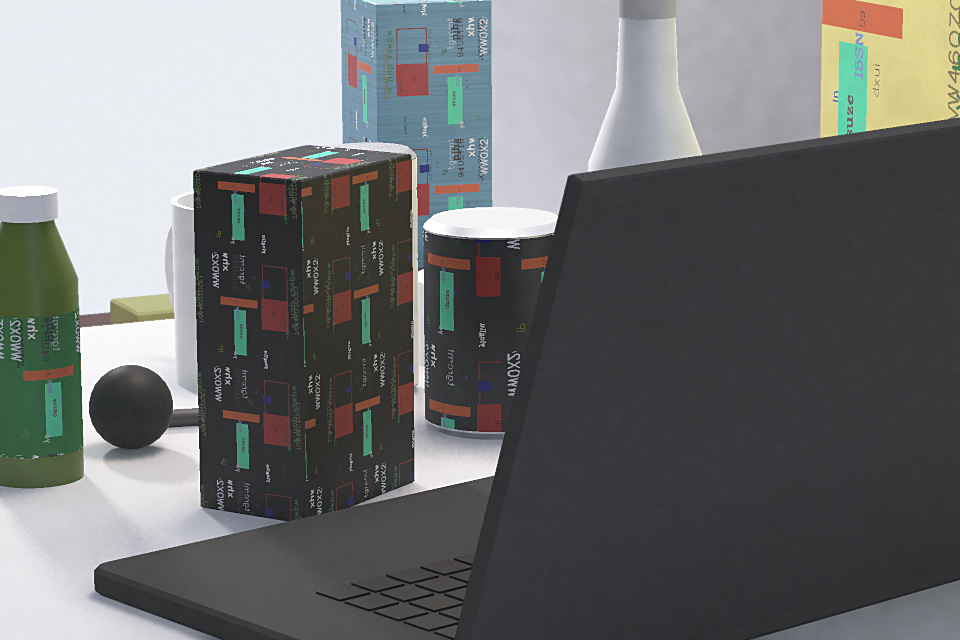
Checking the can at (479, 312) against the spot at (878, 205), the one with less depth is the spot at (878, 205).
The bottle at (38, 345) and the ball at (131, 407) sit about 0.08 m from each other.
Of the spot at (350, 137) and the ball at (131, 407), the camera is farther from the spot at (350, 137).
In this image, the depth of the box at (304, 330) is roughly 1.50 m.
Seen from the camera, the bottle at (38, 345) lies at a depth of 1.57 m.
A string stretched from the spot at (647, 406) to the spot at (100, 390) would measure 0.50 m.
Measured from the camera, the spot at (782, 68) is 6.57 m away.
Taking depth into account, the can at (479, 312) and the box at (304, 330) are 0.18 m apart.
